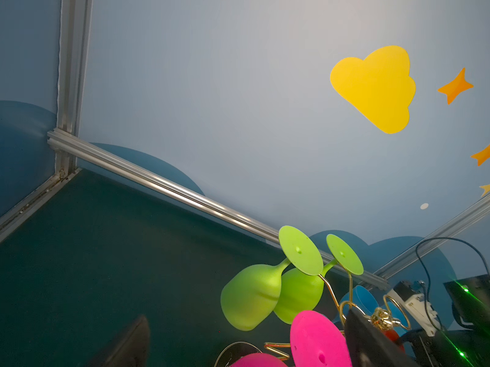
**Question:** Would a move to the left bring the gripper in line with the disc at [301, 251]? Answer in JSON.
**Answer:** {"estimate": false}

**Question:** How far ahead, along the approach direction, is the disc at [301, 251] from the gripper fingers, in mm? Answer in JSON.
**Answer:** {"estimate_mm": 159}

